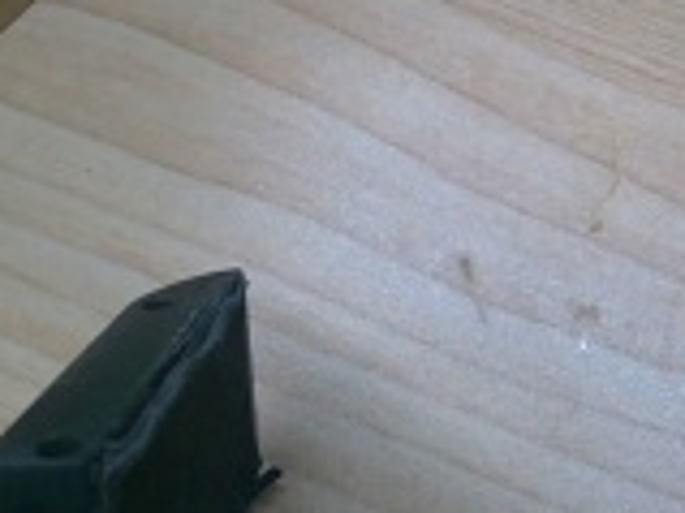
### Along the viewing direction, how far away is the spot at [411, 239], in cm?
around 11.9 centimetres

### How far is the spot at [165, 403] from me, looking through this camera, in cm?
around 7.1 centimetres

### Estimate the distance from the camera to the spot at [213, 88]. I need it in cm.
around 13.5 centimetres

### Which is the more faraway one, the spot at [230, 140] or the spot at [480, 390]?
the spot at [230, 140]

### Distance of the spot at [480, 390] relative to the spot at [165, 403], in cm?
around 4.6 centimetres

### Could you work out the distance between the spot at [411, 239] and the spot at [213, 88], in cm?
around 3.8 centimetres

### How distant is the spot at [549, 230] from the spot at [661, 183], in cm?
around 1.7 centimetres

